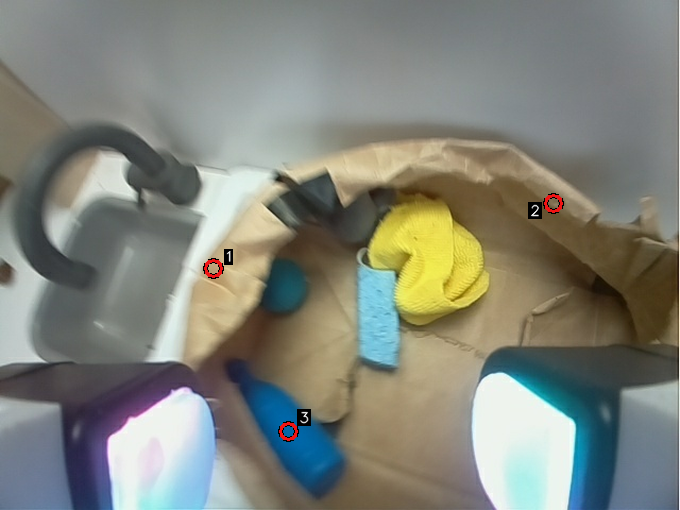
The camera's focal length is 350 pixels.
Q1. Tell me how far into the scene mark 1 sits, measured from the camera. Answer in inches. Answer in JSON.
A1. {"estimate_in": 7.5}

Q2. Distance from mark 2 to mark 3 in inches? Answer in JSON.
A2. {"estimate_in": 7.8}

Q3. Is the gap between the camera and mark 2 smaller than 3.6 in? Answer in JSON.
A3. {"estimate": false}

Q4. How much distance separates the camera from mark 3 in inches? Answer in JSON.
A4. {"estimate_in": 8.3}

